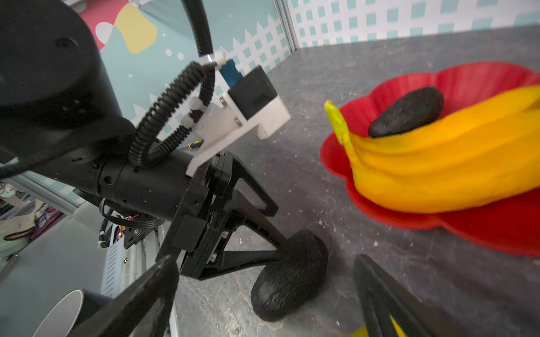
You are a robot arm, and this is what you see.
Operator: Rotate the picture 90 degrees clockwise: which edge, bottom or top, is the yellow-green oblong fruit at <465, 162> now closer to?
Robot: bottom
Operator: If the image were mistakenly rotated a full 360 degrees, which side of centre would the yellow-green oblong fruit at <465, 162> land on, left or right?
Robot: right
